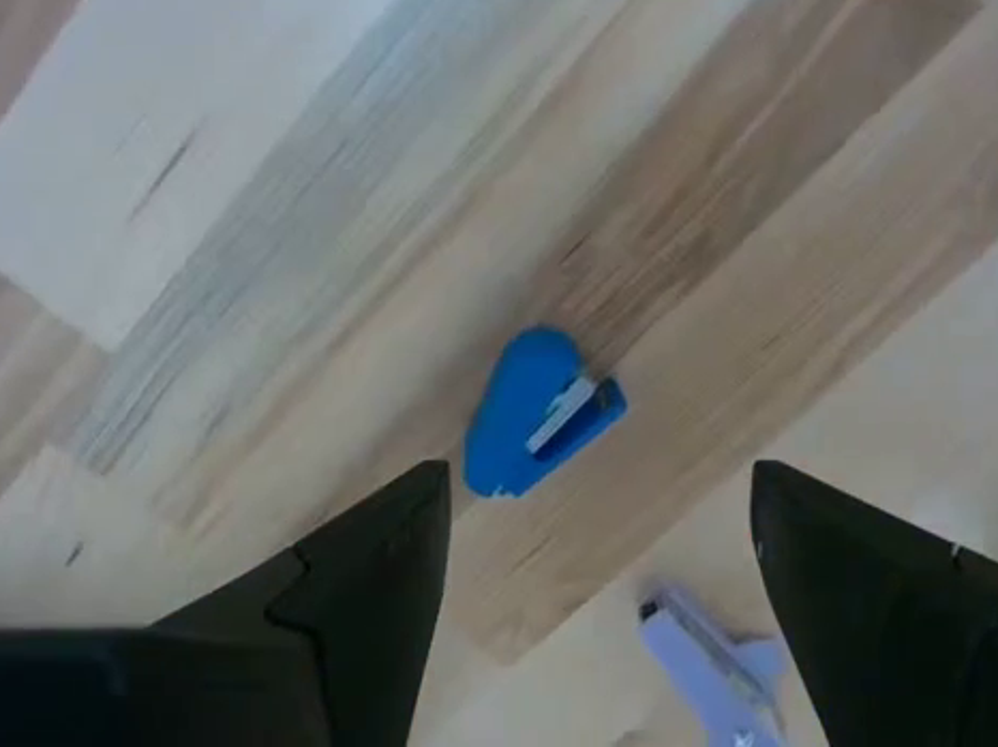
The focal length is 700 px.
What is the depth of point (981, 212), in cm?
16.0
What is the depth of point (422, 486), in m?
0.09
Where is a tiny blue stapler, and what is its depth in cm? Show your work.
Location: (534, 414)
Edges: (491, 377), (565, 461)
Size in the image = sqrt((565 - 491)^2 + (461 - 377)^2) = 112 px
Physical size ≈ 2.5 cm
Depth = focal length * physical size / size in the image = 700 * 2.5 / 112 = 15.6 cm
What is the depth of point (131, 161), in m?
0.15
